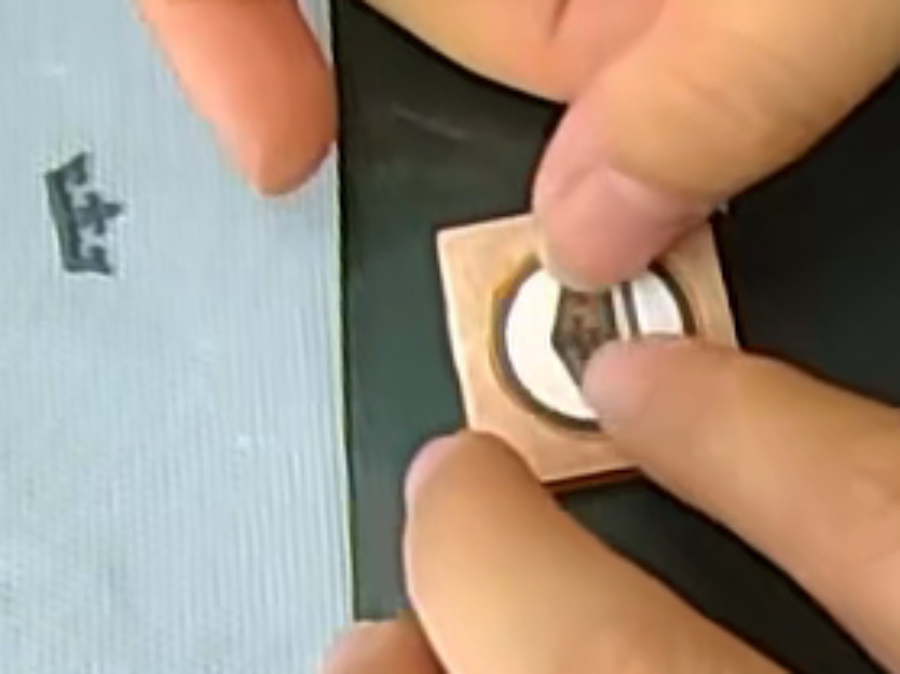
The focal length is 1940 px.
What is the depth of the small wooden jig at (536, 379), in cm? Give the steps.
Opposite edges: (449, 348), (739, 348)
Actual size ≈ 3.0 cm
Size in the image = 739 - 449 = 290 px
Distance = focal length * actual size / size in the image = 1940 * 3.0 / 290 = 20.1 cm
